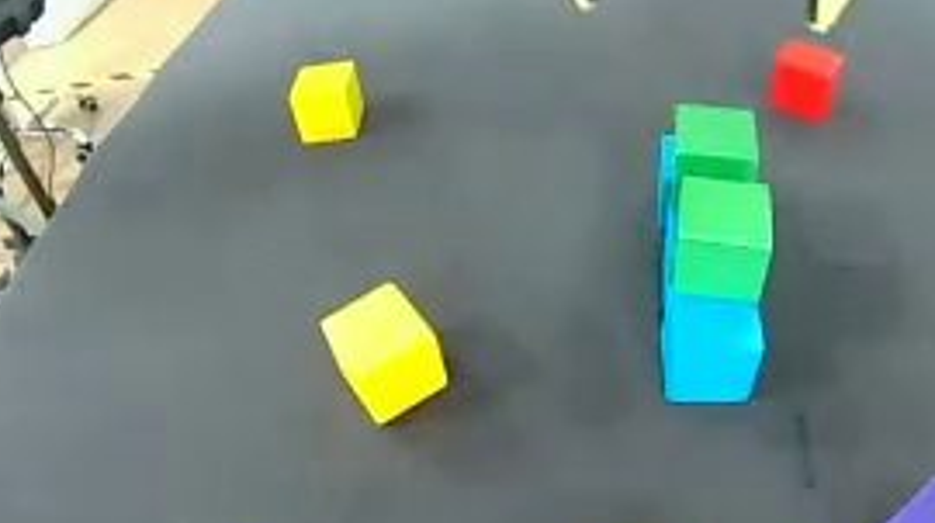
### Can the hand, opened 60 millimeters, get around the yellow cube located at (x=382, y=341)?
yes

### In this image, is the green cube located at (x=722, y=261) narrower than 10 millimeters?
no

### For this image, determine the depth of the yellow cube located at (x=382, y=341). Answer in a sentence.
From the viewpoint of this photo, the yellow cube located at (x=382, y=341) is 237 millimeters away.

